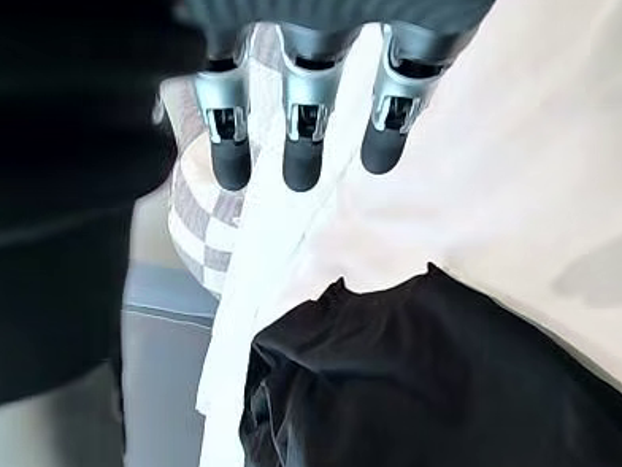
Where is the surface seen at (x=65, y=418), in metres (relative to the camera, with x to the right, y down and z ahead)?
(-0.035, 0.026, 0.063)

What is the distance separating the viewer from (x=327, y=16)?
0.081 m

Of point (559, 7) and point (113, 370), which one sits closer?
point (113, 370)

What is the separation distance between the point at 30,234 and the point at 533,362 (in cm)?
18.9

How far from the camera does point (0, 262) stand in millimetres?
52

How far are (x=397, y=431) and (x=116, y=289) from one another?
218 mm

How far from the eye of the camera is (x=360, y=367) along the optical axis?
28.8cm

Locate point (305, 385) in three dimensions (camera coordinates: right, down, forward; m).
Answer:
(-0.004, 0.107, 0.328)

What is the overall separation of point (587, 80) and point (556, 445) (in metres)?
0.139

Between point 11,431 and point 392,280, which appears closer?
point 11,431

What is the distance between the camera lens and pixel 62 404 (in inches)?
2.46

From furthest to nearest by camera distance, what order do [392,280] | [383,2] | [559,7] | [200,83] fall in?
1. [392,280]
2. [559,7]
3. [200,83]
4. [383,2]

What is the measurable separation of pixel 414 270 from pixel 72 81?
10.70 inches

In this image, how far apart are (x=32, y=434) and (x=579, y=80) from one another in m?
0.224

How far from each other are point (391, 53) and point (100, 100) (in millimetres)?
92

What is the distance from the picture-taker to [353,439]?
10.32 inches

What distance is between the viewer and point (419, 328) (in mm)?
263

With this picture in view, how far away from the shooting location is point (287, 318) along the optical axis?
0.404 metres

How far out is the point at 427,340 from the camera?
0.255 m

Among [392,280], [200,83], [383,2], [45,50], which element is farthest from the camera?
[392,280]

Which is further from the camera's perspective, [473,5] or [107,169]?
[473,5]

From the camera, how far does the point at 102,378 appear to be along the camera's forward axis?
0.066 m

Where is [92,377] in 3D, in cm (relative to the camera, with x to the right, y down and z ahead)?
(-3.1, 2.1, 6.5)
